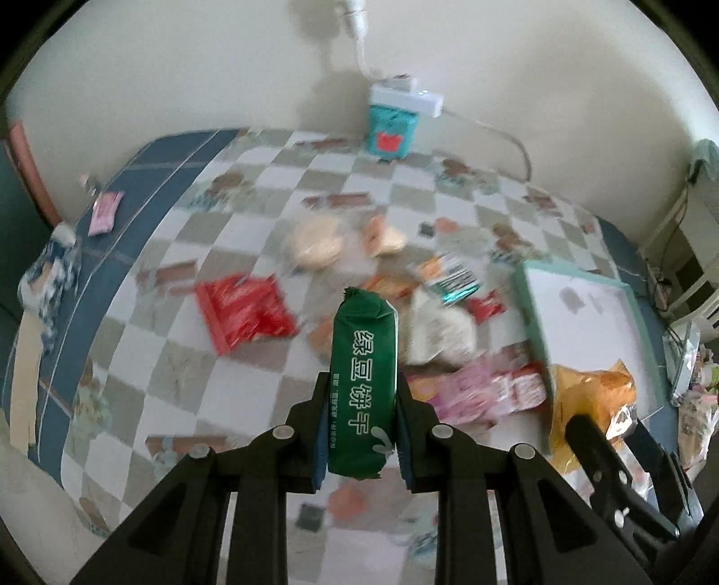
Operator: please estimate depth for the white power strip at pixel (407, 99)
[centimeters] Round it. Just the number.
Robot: 33
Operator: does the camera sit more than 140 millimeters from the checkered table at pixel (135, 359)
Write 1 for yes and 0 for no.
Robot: 1
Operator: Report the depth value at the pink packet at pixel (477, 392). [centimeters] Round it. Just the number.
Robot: 19
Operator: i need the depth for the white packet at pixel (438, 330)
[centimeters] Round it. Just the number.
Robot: 23
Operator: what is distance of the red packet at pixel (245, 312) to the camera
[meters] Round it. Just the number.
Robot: 0.22
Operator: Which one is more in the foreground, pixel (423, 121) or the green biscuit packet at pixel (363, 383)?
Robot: green biscuit packet at pixel (363, 383)
